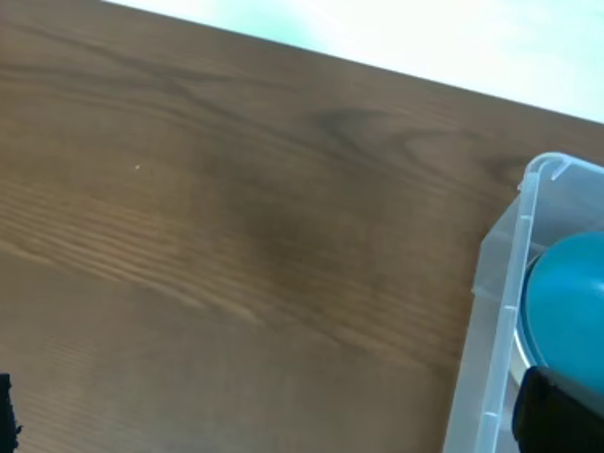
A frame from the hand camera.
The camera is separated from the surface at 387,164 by 0.61 m.
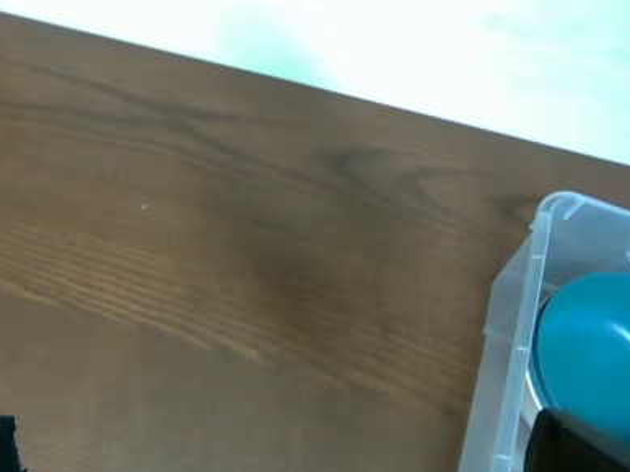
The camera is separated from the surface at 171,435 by 0.46 m.
